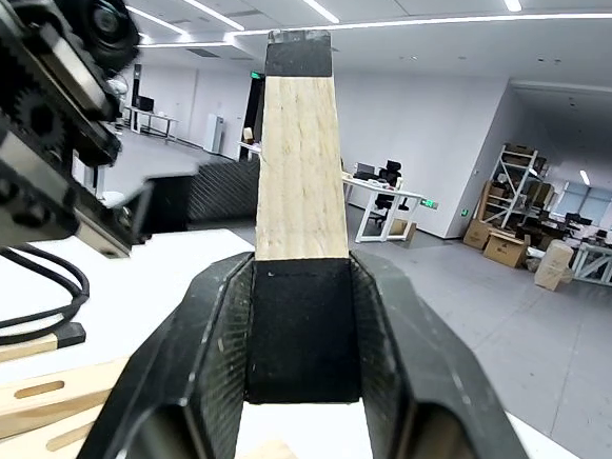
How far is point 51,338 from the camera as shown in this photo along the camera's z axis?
29.3 cm

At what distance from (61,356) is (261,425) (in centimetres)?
19.7

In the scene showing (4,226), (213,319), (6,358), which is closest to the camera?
(213,319)

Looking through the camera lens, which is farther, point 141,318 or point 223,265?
point 141,318

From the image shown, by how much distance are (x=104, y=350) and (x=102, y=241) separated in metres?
0.26

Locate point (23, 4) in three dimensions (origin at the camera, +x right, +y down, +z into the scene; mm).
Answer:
(-79, -63, 90)

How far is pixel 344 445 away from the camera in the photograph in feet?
0.90

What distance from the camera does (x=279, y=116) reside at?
4.96 inches

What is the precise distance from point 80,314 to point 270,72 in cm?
36.1

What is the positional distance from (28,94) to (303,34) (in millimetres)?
104

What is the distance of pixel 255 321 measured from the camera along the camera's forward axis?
0.288 ft

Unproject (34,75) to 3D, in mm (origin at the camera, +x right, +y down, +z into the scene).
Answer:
(-80, -45, 95)

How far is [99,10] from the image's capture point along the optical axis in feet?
0.40

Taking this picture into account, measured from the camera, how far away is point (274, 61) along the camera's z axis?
0.14 meters

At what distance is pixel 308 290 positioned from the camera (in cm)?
9.2

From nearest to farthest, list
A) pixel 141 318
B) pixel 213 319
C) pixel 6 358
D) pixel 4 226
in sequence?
pixel 213 319 < pixel 4 226 < pixel 6 358 < pixel 141 318

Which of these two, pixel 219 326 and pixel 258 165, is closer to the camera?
pixel 219 326

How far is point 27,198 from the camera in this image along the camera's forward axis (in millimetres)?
83

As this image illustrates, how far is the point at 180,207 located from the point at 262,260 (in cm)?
6.0

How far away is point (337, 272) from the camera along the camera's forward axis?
95mm

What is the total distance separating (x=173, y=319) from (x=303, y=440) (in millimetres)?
263

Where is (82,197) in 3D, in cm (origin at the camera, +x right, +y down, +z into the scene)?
(-7.4, -1.1, 10.6)
